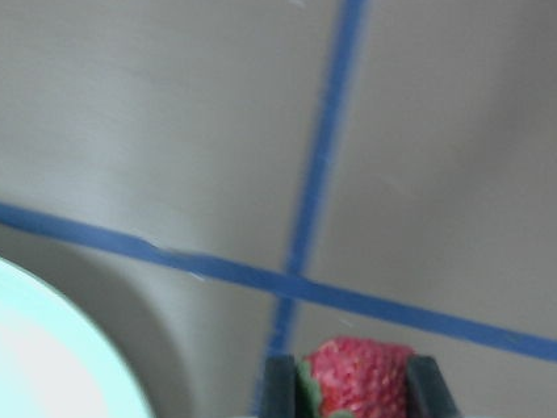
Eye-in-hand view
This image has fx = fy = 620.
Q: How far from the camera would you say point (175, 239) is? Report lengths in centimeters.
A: 26.3 cm.
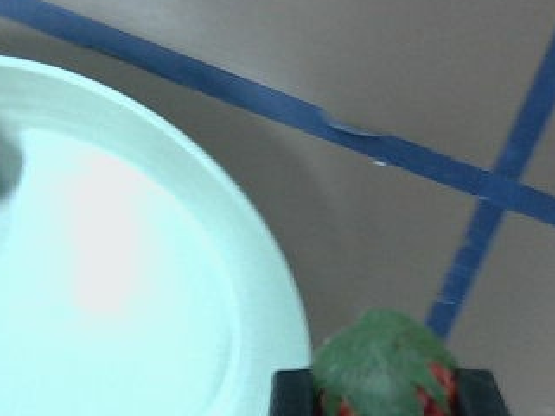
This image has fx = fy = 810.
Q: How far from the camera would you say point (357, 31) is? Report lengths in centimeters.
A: 25.3 cm.
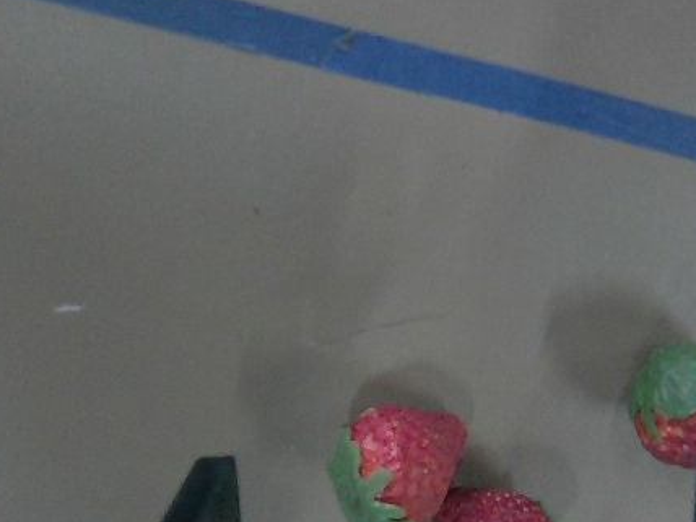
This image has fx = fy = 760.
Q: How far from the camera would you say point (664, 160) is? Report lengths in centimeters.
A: 18.2 cm.
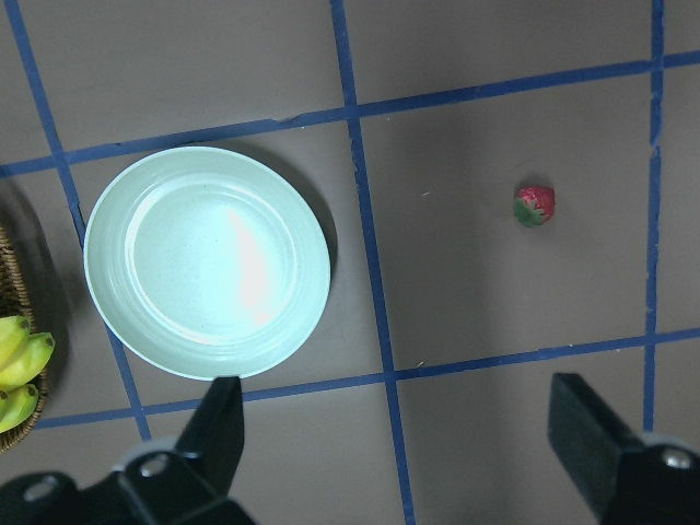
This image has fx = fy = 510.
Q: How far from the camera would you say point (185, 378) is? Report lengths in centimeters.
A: 47.2 cm.
